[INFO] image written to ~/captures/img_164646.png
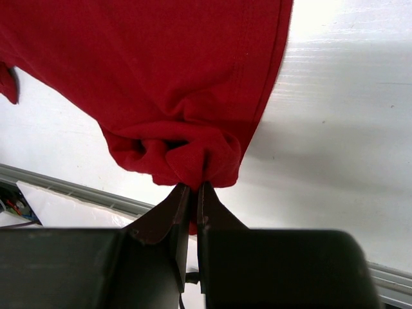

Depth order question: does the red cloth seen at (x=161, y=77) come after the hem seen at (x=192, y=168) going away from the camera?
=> yes
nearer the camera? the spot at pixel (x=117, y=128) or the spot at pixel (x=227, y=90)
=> the spot at pixel (x=227, y=90)
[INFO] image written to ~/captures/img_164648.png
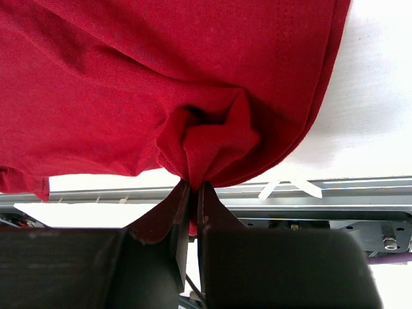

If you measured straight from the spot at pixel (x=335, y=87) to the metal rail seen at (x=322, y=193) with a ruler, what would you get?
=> about 13.1 centimeters
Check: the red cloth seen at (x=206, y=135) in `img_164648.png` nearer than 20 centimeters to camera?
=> yes
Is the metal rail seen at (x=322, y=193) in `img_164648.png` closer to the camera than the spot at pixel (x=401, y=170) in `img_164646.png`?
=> no
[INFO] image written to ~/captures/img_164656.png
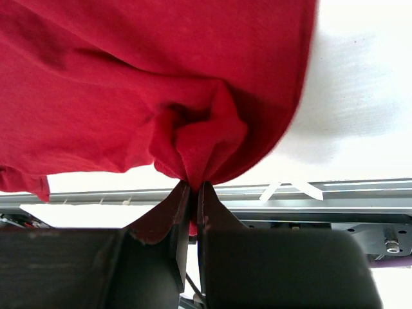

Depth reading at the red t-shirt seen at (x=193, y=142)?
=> about 13.9 centimeters
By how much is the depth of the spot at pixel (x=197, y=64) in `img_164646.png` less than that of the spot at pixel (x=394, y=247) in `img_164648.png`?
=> 5.3 centimeters
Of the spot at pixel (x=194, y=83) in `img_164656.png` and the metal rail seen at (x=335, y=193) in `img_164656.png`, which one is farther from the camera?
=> the metal rail seen at (x=335, y=193) in `img_164656.png`
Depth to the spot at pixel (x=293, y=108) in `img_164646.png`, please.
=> about 18.5 centimeters
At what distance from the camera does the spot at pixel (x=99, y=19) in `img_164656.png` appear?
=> about 13.7 centimeters
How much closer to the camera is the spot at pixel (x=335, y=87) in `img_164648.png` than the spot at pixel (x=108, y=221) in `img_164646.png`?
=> 25.3 centimeters
